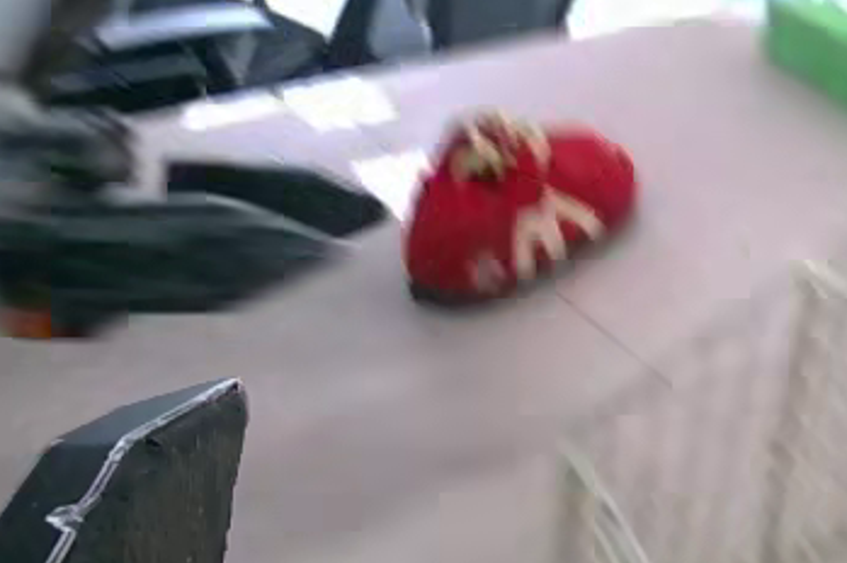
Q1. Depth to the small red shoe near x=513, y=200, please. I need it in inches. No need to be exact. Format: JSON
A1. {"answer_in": 17}

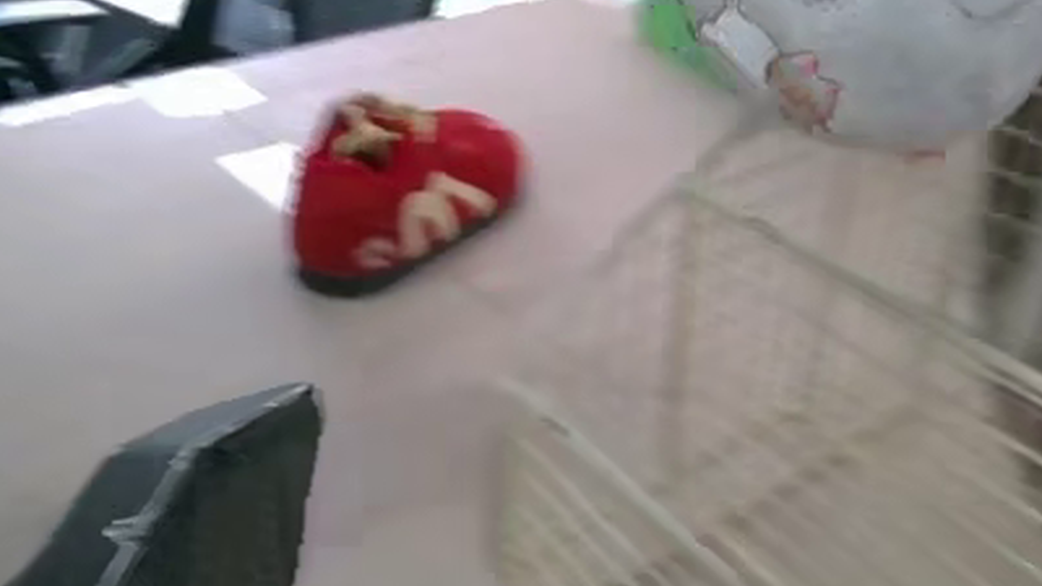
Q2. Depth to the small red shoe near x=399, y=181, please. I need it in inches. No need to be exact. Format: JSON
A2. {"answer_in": 18}

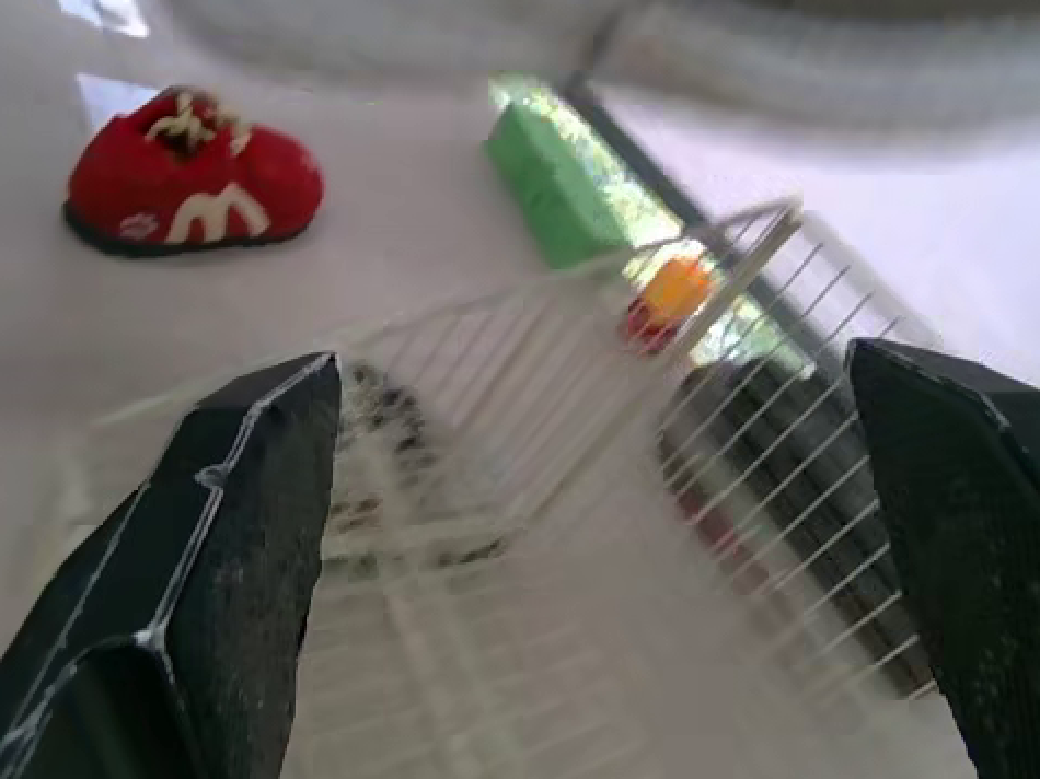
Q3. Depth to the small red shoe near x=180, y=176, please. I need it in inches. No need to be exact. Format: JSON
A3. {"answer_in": 16}

